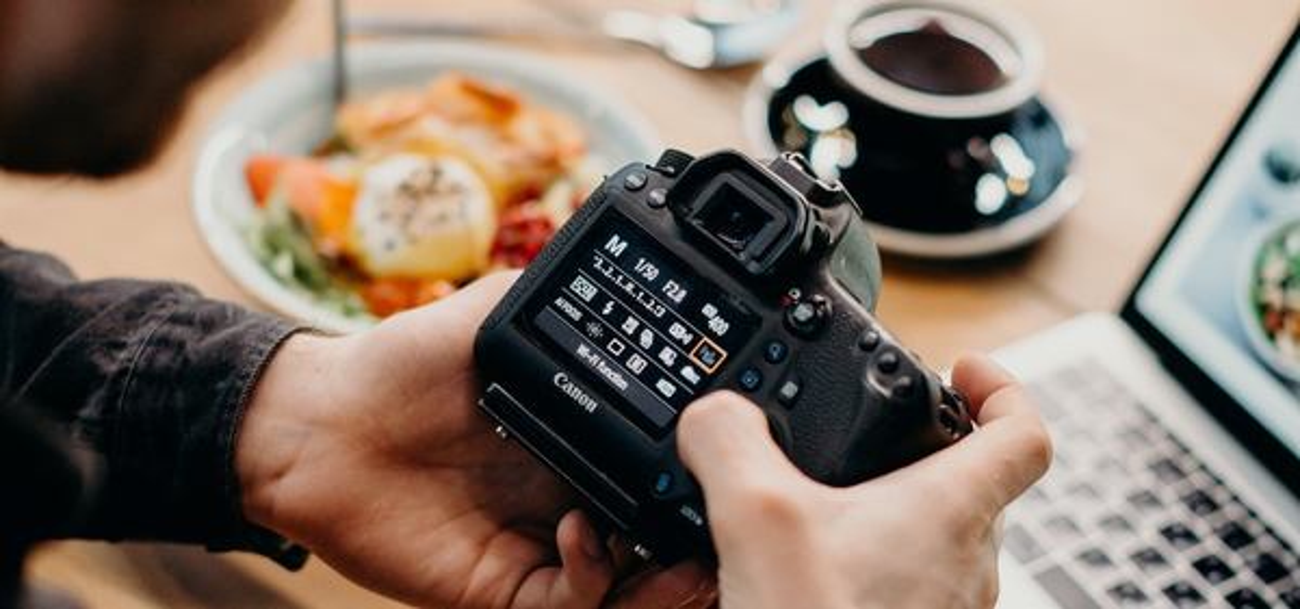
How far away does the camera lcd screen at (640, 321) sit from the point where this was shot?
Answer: About 707 mm.
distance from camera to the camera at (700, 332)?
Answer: Maybe 701 mm.
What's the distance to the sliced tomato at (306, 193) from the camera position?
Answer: Roughly 930 mm from the viewpoint.
